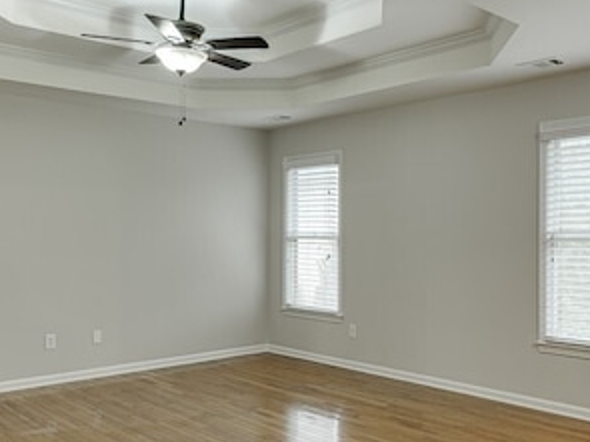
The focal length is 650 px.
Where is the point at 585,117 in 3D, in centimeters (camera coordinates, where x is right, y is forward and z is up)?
(219, 469, 78)

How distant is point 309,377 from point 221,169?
2549 mm

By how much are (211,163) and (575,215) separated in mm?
4003

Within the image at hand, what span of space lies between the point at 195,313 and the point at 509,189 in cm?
364

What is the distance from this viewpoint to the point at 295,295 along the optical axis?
290 inches

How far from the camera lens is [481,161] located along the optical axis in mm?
5425

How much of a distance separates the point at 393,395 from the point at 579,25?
331cm

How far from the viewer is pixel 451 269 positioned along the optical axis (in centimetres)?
564

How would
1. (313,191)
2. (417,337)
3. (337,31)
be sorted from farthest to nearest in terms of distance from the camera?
(313,191)
(417,337)
(337,31)

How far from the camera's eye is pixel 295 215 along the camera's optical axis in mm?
7422

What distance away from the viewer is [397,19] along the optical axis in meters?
4.42

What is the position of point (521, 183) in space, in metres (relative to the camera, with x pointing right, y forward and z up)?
(1.85, 5.12, 0.31)

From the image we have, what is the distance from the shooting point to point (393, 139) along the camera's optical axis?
20.4 feet

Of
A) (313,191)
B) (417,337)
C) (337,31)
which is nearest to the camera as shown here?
(337,31)

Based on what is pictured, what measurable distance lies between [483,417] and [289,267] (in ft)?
10.6

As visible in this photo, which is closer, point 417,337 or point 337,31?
point 337,31

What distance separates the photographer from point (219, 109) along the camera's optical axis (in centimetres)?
644

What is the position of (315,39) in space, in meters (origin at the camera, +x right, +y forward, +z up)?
(0.17, 5.00, 1.39)

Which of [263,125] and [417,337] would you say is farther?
[263,125]

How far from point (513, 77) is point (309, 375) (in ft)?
11.1

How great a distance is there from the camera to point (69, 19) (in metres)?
4.86

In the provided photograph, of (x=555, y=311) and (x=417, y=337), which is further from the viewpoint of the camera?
(x=417, y=337)

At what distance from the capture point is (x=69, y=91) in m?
5.82
